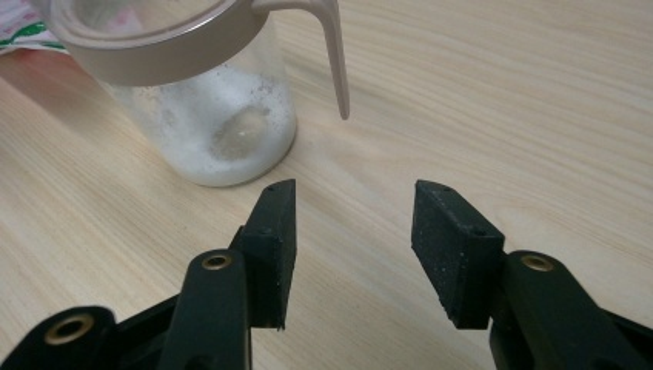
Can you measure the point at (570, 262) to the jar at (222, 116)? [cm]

roughly 16.6 centimetres

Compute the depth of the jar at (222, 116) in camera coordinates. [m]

roughly 0.141 metres

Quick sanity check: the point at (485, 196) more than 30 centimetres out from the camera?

no

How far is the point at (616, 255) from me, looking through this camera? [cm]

roughly 14.8 centimetres

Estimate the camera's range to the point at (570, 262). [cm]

roughly 14.8 centimetres

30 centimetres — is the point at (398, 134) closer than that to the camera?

yes

